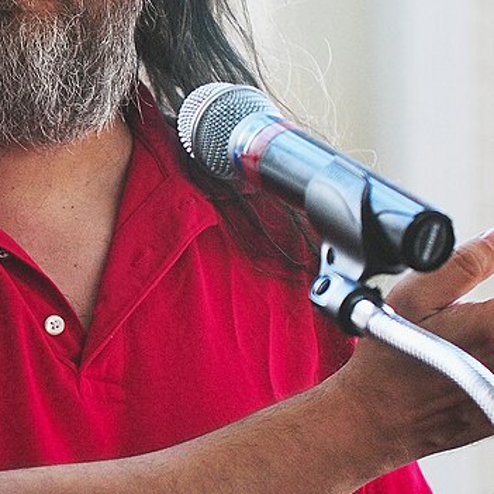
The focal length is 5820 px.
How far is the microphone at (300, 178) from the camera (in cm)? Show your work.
Opposite edges: (184, 100), (438, 269)
Actual size across the view: about 14.3 cm
Size in the image = sqrt((438 - 184)^2 + (269 - 100)^2) = 305 px
Distance from the camera = focal length * actual size / size in the image = 5820 * 14.3 / 305 = 272.9 cm
